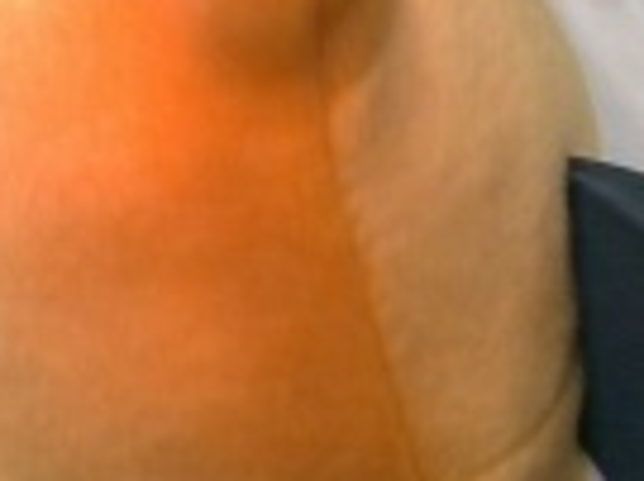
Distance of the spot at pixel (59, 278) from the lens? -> Somewhere near 2.9 inches.
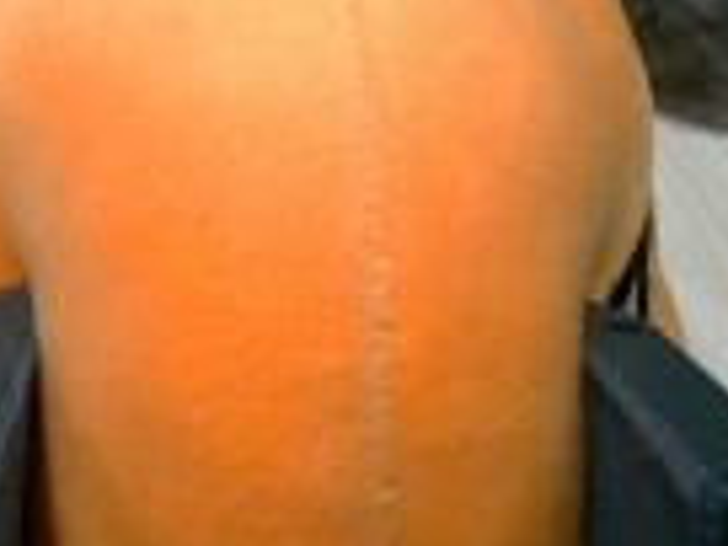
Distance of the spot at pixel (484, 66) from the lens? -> Somewhere near 3.3 inches.
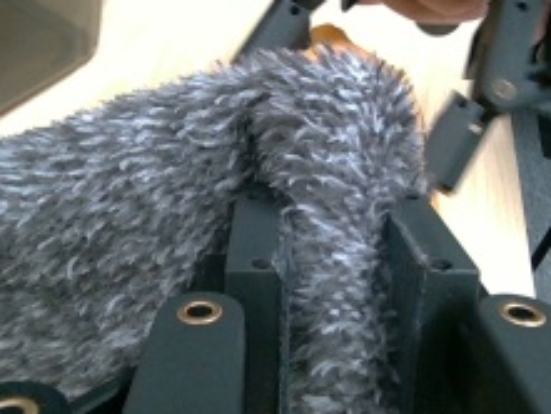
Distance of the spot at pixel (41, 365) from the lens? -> Somewhere near 4.2 inches.
